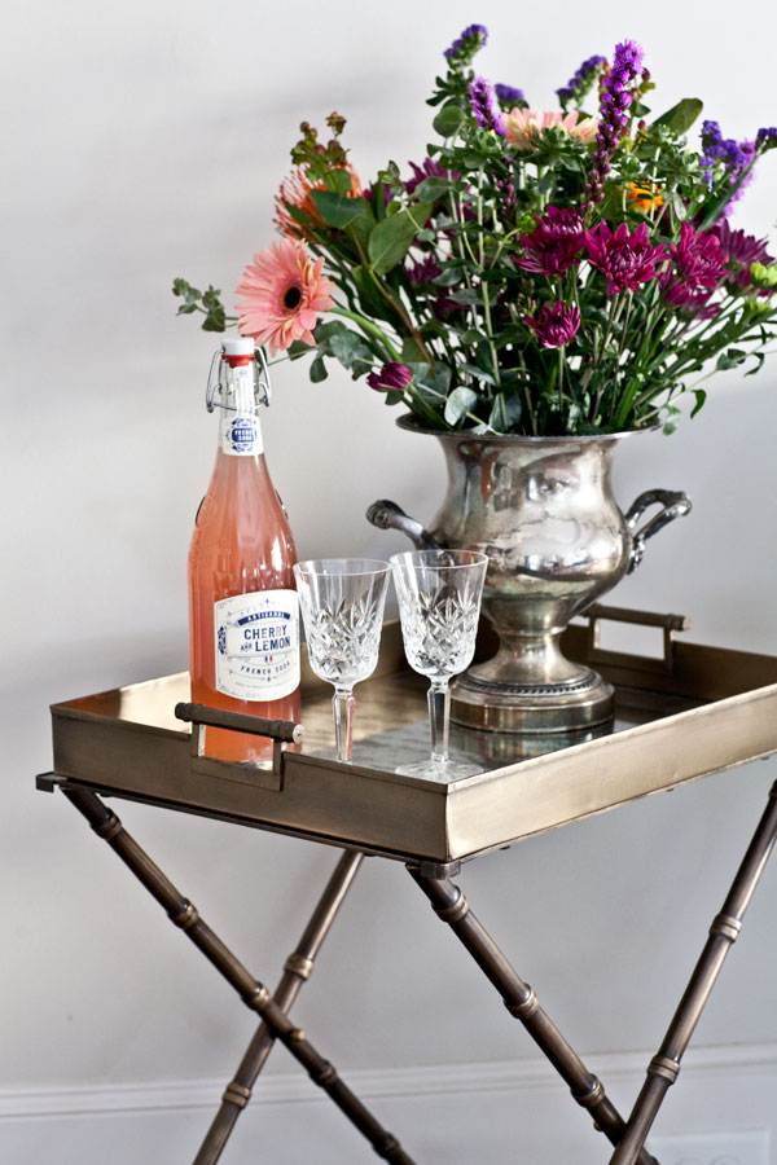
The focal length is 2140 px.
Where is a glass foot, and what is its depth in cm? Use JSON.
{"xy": [440, 769], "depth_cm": 159.4}
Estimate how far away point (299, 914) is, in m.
2.05
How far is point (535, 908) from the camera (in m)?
2.08
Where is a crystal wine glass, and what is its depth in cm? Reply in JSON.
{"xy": [438, 636], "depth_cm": 160.1}
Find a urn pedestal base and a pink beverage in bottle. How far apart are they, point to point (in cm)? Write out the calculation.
Urn pedestal base: pixel (531, 704), depth ≈ 171.6 cm
Pink beverage in bottle: pixel (244, 577), depth ≈ 164.2 cm
Offset in the image plane ≈ 24.7 cm
Depth offset = 171.6 - 164.2 = 7.4 cm
Total distance = √(offset in the image plane² + depth offset²) = √(24.7² + 7.4²) = 25.8 cm
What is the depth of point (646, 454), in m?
2.03
